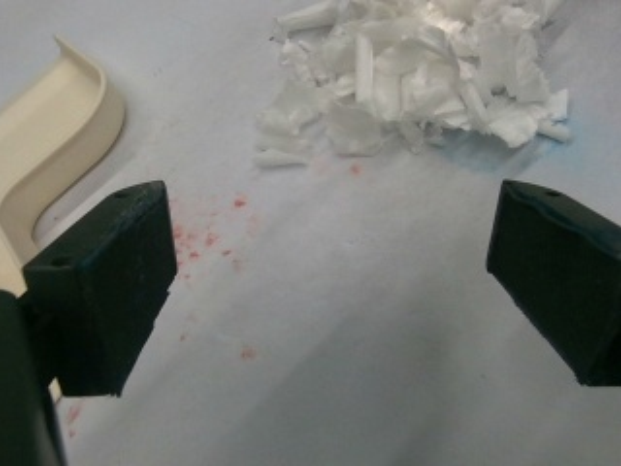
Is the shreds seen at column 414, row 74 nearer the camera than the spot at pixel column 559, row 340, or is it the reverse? The spot at pixel column 559, row 340.
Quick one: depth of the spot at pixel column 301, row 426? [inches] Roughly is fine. 5in.
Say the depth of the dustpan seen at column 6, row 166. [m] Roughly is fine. 0.21m.
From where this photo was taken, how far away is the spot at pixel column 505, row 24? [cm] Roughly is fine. 15cm.
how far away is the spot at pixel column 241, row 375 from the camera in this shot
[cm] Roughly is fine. 13cm.
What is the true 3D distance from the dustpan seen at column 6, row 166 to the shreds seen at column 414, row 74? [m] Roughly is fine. 0.20m.
